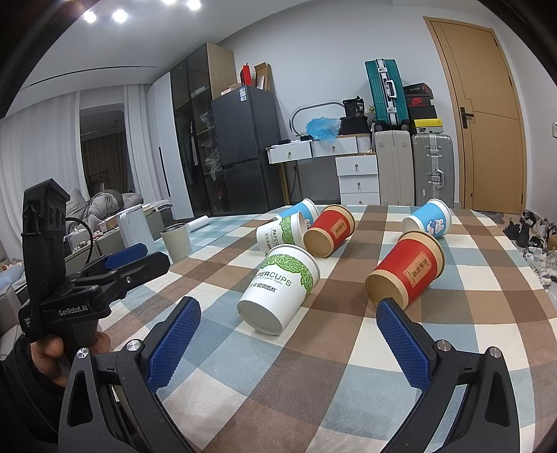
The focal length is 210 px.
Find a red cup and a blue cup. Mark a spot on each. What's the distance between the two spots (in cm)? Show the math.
Red cup: at (335, 224), depth ≈ 35.2 cm
Blue cup: at (432, 219), depth ≈ 30.8 cm
Offset in the image plane ≈ 17.1 cm
Depth offset = 35.2 − 30.8 = 4.4 cm
Total distance = √(offset in the image plane² + depth offset²) = √(17.1² + 4.4²) = 17.7 cm
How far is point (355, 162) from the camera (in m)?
1.61
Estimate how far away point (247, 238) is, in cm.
51.6
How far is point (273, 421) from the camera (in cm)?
11.9
